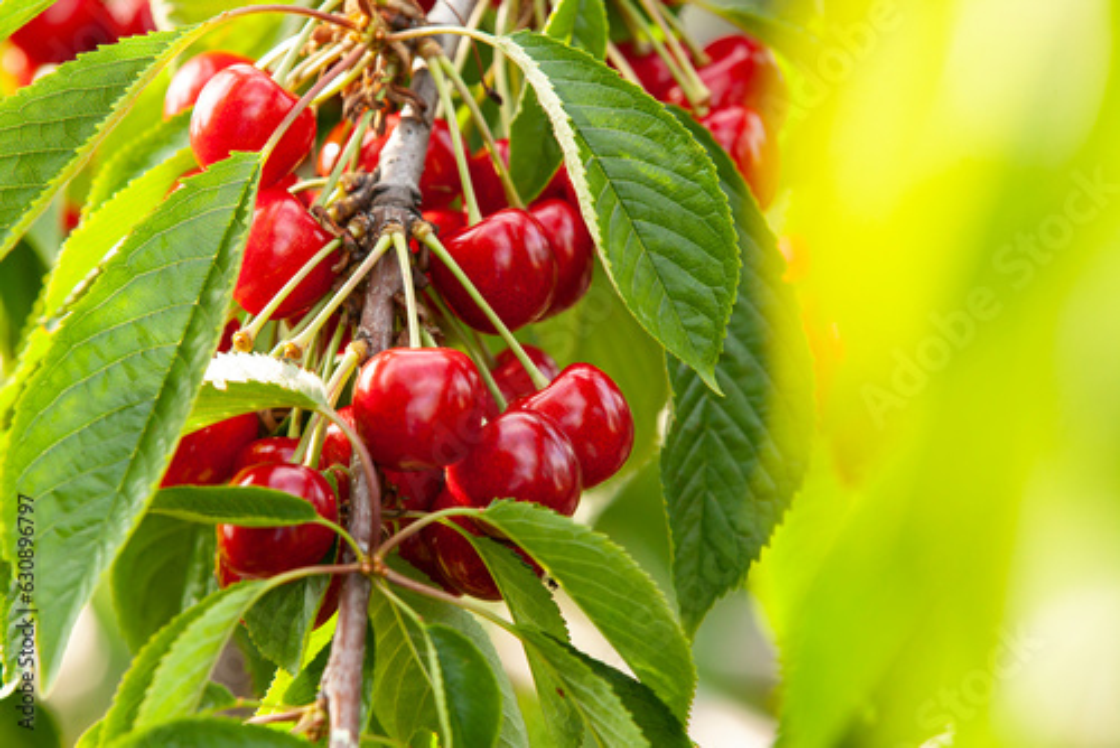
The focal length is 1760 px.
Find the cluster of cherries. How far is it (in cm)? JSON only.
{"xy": [402, 384], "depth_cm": 27.1}
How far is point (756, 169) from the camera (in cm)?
34.9
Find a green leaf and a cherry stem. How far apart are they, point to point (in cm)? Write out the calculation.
Green leaf: pixel (738, 426), depth ~ 33.5 cm
Cherry stem: pixel (455, 142), depth ~ 32.0 cm
Gap across the image ~ 7.4 cm
Depth gap = 33.5 - 32.0 = 1.5 cm
Distance = sqrt(gap across the image**2 + depth gap**2) = sqrt(7.4**2 + 1.5**2) = 7.6 cm
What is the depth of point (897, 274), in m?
0.148
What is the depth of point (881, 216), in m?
0.147
